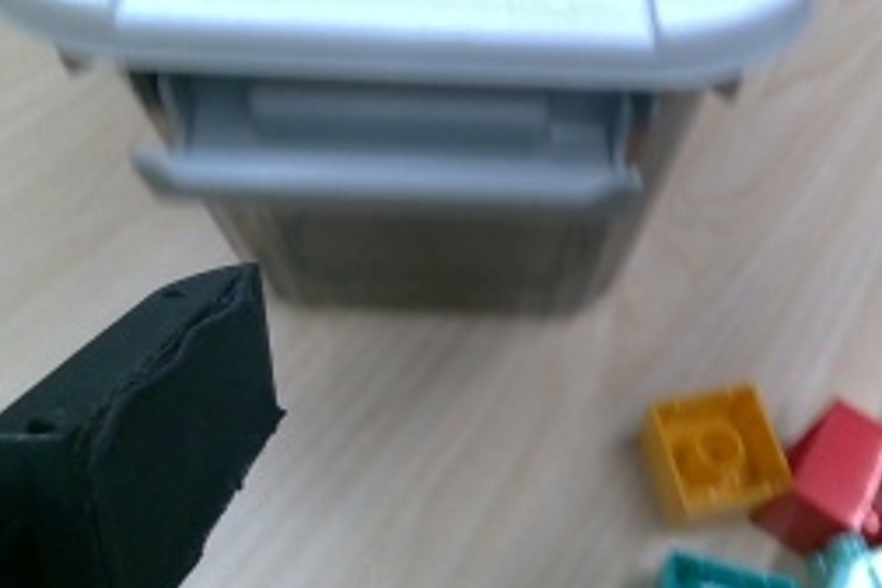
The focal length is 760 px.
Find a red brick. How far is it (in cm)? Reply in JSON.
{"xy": [845, 474], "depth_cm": 19.7}
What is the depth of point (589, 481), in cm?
22.4
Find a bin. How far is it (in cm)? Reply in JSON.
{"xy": [390, 19], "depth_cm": 13.4}
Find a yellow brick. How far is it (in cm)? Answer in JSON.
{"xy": [712, 446], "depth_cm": 21.3}
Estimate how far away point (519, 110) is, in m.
0.163
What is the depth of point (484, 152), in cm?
17.4
